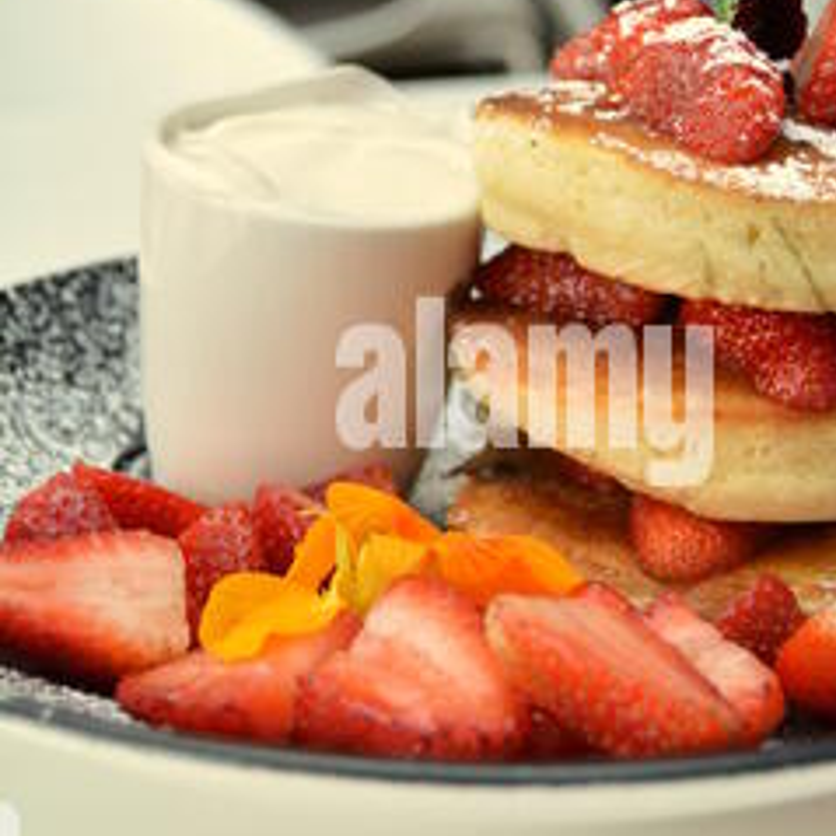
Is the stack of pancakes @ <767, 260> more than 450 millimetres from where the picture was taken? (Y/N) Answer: Y
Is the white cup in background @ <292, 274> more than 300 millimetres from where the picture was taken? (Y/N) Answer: Y
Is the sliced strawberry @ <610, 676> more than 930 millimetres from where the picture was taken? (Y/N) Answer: N
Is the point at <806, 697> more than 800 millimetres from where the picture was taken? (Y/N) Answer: N
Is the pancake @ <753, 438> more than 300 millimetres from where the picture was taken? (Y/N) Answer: Y
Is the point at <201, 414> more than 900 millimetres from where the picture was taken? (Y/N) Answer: N
